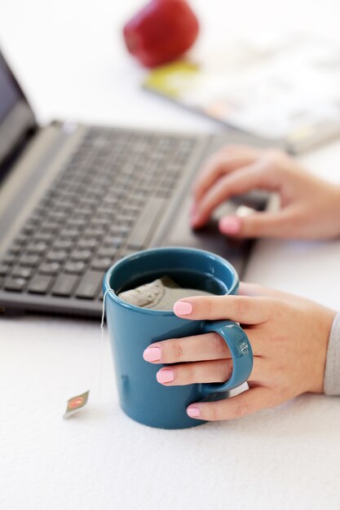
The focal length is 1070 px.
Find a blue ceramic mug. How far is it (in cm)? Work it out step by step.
Position in the image: (166, 327)
Opposite edges: (165, 428), (173, 247)
Size in pixels = √((173 - 165)² + (428 - 247)²) = 181 px
Real size ≈ 11.9 cm
Depth = focal length · real size / size in pixels = 1070 · 11.9 / 181 = 70.3 cm
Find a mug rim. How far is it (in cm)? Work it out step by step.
Position in the image: (152, 251)
Opposite edges: (103, 287), (230, 264)
Size in pixels = √((230 - 103)² + (287 - 264)²) = 129 px
Real size ≈ 8.4 cm
Depth = focal length · real size / size in pixels = 1070 · 8.4 / 129 = 69.7 cm
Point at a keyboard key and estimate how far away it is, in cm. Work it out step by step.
Position in the image: (146, 223)
Opposite edges: (132, 248), (159, 198)
Size in pixels = √((159 - 132)² + (248 - 198)²) = 57 px
Real size ≈ 4.7 cm
Depth = focal length · real size / size in pixels = 1070 · 4.7 / 57 = 88.2 cm
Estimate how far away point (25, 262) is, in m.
0.82
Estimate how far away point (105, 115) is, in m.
1.15
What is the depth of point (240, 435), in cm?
70.3
